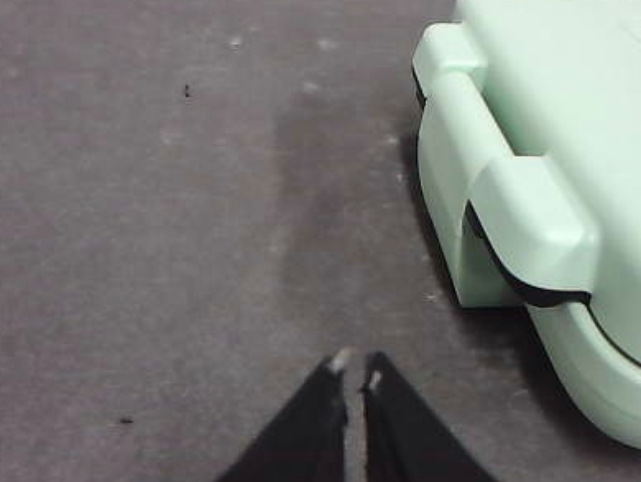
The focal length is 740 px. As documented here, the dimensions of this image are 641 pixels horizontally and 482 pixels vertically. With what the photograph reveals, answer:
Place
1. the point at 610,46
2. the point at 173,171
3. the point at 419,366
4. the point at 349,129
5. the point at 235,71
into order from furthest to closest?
the point at 235,71, the point at 349,129, the point at 173,171, the point at 610,46, the point at 419,366

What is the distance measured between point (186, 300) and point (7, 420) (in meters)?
0.078

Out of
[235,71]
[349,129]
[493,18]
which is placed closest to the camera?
[493,18]

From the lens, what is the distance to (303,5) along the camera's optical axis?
1.911 ft

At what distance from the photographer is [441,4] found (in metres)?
0.606

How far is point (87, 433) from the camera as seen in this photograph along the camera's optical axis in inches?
10.00

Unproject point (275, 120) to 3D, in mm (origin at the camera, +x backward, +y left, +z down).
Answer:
(-431, 26, -70)

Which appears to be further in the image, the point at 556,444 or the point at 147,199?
the point at 147,199

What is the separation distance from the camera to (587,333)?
0.742 feet

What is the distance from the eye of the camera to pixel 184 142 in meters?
0.406

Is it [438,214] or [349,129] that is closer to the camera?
[438,214]

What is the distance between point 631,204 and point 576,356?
0.165 feet

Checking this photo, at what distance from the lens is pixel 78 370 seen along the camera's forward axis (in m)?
0.274

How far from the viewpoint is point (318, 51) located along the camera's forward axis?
0.513 m

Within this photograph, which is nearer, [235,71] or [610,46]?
[610,46]

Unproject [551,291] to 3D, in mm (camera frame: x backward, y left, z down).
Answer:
(-232, -72, 16)

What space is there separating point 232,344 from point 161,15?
341 millimetres

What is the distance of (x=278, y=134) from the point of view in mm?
419

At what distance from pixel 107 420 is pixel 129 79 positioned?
0.854 feet

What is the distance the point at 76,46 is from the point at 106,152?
0.139 meters

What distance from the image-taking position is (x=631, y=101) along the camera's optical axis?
278mm

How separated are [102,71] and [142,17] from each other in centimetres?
9.6

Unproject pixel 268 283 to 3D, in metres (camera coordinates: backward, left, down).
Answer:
(-0.318, 0.022, 0.018)
